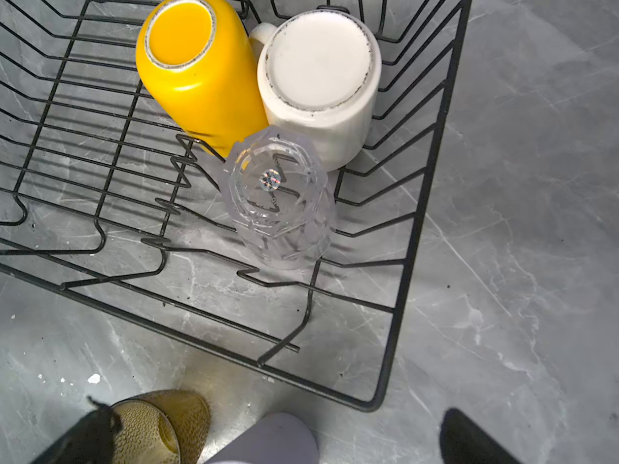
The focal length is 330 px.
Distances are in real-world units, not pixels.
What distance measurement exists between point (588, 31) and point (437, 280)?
0.810ft

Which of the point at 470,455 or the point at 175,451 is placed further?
the point at 175,451

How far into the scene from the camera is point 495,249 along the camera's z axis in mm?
294

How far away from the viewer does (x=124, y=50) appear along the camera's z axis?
0.369 meters

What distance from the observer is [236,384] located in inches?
11.47

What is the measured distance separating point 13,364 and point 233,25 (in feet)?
1.235

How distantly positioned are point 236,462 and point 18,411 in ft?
0.986

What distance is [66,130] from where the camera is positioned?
0.351 metres

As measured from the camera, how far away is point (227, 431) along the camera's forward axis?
0.933ft

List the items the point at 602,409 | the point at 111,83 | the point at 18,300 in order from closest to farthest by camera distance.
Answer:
the point at 602,409
the point at 18,300
the point at 111,83

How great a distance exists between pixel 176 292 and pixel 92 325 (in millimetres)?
96

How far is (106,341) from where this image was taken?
307 mm

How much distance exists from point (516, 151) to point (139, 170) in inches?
14.13

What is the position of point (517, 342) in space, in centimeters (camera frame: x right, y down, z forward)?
(15.9, 8.2, 27.9)

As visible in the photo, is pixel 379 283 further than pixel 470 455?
Yes

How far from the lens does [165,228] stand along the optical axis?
323 mm

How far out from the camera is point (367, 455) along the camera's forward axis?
27.2cm

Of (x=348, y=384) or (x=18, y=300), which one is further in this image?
(x=18, y=300)

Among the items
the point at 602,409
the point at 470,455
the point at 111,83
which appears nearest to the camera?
the point at 470,455

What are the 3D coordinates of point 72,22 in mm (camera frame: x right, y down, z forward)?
(-298, -246, 387)

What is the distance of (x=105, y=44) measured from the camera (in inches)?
14.62

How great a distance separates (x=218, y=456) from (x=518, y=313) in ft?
0.804

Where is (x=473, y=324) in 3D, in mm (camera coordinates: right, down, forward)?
(129, 71, 285)
